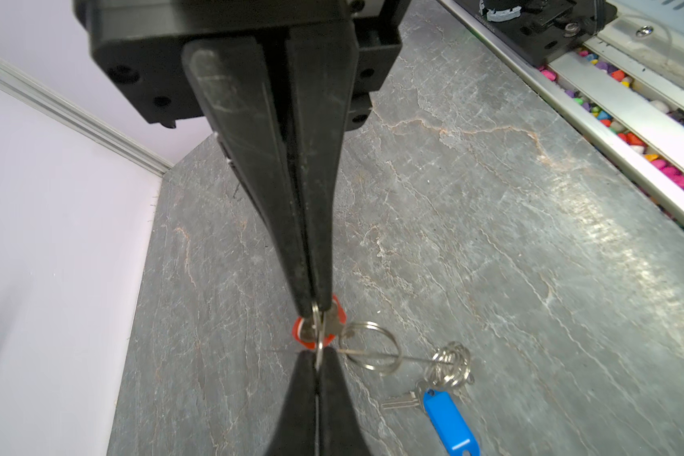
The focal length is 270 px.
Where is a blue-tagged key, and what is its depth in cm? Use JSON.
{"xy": [456, 436], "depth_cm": 19.6}
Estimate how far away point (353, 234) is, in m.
0.32
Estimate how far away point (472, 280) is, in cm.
23.6
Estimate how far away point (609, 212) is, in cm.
20.4
